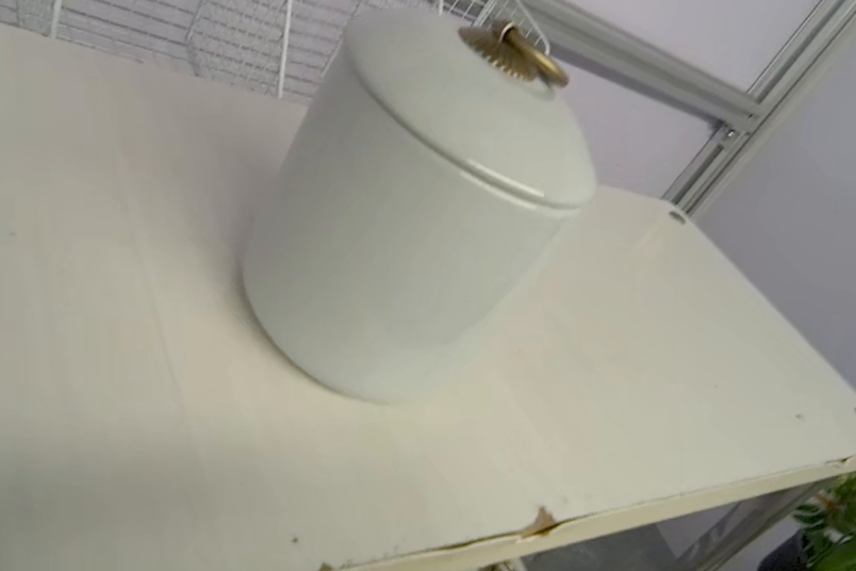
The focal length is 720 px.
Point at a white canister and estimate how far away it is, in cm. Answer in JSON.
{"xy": [437, 177], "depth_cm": 15.6}
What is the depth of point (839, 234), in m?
0.784
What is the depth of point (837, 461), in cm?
33.6
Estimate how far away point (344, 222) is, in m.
0.170
